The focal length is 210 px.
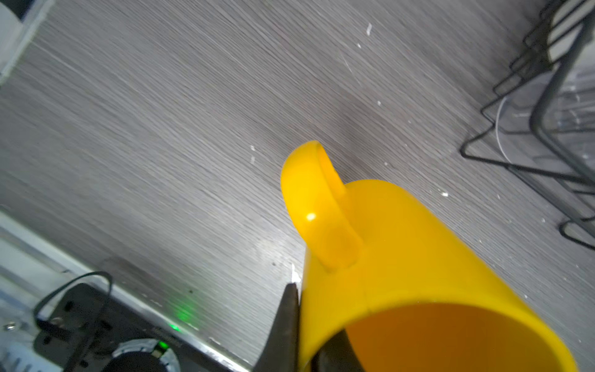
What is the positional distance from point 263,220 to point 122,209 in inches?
5.23

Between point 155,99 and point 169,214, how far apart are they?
0.331 ft

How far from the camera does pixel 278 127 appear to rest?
20.1 centimetres

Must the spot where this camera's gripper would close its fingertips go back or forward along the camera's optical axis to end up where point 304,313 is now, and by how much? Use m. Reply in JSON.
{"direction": "back", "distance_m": 0.026}

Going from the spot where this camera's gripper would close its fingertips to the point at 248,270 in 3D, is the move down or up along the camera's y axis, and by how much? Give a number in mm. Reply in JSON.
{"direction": "down", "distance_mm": 36}

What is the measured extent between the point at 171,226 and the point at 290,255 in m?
0.119

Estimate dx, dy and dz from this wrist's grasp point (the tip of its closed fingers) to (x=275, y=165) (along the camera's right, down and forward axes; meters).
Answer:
(-0.027, -0.063, 0.109)

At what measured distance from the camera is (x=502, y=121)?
0.194 m

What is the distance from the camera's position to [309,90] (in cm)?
20.1

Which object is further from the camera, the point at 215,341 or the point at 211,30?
the point at 215,341

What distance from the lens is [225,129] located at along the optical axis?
198 millimetres

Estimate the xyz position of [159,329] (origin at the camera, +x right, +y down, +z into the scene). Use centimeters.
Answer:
(-14.2, 13.9, 20.4)

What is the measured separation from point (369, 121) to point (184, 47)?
18.3cm

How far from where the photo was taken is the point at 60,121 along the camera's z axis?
186 millimetres

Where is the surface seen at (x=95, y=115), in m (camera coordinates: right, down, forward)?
(-0.187, -0.054, 0.187)

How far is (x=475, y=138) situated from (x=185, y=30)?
0.293m

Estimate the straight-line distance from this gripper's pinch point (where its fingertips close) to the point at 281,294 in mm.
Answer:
135

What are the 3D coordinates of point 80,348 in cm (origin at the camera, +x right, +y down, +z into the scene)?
(-20.6, 14.6, 19.1)

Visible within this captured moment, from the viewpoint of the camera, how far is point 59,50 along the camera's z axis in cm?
18.3

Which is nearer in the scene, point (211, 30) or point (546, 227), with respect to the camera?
point (211, 30)

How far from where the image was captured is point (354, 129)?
0.206 metres

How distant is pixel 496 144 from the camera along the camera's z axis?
211mm

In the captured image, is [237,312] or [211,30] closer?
[211,30]

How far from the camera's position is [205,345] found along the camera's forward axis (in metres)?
0.212

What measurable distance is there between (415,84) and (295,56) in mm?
120
